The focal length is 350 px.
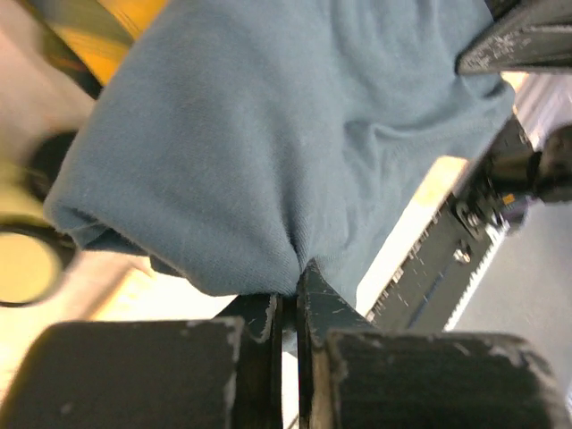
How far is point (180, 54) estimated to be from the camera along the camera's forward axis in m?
0.12

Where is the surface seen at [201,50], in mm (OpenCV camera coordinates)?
(-32, -60, 126)

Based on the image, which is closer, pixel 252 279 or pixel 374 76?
pixel 252 279

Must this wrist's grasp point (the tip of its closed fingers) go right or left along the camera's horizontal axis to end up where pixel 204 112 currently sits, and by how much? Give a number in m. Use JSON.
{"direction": "left", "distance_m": 0.030}

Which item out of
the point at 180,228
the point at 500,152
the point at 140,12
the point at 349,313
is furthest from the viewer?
the point at 500,152

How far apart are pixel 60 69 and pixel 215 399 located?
312 mm

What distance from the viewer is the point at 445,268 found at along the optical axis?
468 millimetres

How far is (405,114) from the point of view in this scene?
20.0 centimetres

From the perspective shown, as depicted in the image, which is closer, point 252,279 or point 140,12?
point 252,279

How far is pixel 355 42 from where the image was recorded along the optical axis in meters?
0.17

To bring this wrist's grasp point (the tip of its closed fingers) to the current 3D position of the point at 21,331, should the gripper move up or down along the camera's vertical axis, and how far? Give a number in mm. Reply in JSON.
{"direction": "down", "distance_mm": 68}

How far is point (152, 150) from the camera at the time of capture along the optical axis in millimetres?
113

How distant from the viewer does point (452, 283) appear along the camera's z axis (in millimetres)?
473

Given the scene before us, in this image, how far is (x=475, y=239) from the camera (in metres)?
0.49

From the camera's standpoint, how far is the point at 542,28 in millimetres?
187

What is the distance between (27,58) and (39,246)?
5.87 inches

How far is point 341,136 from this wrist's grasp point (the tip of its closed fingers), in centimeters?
7.0

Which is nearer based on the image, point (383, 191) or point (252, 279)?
point (252, 279)

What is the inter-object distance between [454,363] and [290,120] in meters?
0.11

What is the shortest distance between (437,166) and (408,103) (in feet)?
0.97

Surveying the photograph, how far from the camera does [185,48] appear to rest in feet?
0.41

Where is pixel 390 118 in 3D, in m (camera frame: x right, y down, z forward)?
(0.056, -0.055, 0.197)

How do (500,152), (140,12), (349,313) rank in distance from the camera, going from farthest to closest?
(500,152)
(140,12)
(349,313)

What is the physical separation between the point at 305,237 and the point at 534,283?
2.004 feet

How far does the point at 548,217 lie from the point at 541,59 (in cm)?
49.1

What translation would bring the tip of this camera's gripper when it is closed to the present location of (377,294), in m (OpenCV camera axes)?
(0.104, 0.076, 0.269)

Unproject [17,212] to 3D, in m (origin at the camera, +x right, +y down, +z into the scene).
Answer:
(-0.174, -0.002, 0.219)
